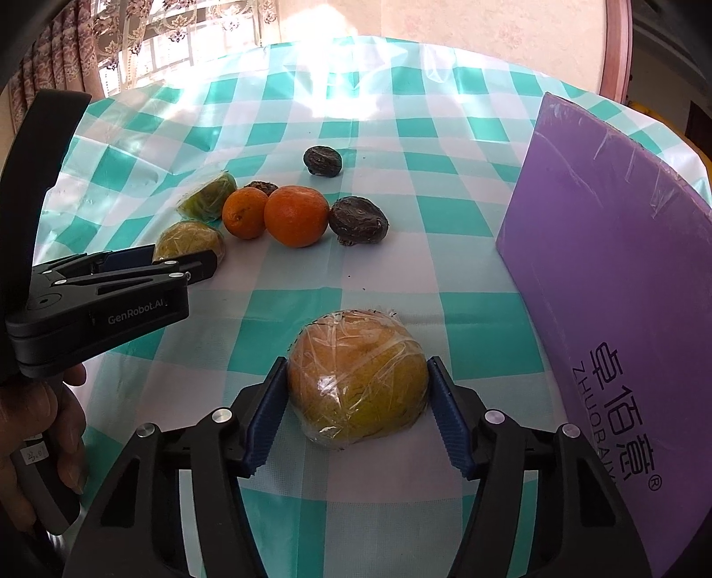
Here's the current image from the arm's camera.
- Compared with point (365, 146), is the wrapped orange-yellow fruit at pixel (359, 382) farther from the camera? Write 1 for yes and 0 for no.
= 0
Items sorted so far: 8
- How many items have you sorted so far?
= 8 items
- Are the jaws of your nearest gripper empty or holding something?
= Holding something
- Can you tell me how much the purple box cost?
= No, I can't tell what the purple box cost from this view.
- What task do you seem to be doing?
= I seem to be picking up or placing a plastic-wrapped fruit on the table.
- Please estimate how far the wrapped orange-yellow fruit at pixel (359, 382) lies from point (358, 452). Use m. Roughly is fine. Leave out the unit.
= 0.04
